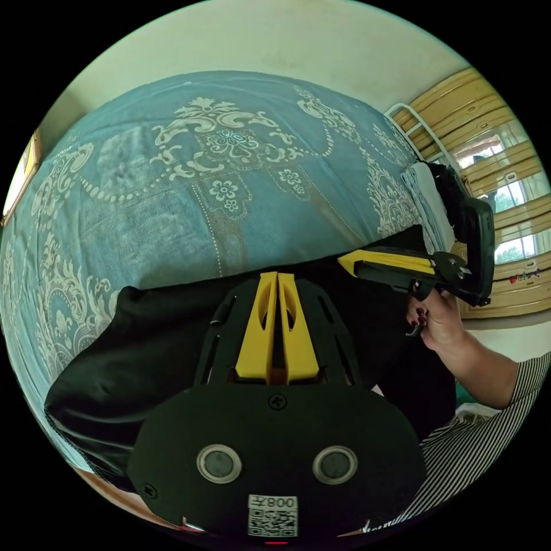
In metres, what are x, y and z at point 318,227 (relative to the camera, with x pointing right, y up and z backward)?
(0.065, 0.085, -0.245)

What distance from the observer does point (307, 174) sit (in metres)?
0.256

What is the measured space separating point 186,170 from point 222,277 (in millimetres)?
176

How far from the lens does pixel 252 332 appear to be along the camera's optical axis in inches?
3.04

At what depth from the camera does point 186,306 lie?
0.509 ft

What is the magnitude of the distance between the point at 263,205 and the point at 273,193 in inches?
1.16

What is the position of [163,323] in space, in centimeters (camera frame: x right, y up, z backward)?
(-12.4, -4.6, -14.5)

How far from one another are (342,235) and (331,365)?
24.4 cm

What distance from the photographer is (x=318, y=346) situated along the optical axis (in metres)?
0.071

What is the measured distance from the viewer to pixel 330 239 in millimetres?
249

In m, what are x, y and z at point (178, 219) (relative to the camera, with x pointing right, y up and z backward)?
(-0.130, 0.080, -0.177)

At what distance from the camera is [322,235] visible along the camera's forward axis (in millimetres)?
245

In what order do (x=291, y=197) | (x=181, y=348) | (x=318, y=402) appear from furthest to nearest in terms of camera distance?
(x=291, y=197) → (x=181, y=348) → (x=318, y=402)

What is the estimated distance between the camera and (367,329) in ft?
0.757

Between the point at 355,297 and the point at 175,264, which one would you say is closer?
the point at 175,264

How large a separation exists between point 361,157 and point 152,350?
59.9 centimetres

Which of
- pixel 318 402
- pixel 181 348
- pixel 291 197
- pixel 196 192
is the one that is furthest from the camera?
pixel 291 197

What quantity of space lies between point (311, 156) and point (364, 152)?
247 mm

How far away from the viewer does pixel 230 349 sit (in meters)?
0.070

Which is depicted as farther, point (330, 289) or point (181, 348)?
point (330, 289)

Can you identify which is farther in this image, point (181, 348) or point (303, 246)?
point (303, 246)

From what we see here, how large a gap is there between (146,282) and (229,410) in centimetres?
18.7

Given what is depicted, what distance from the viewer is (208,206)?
0.192m
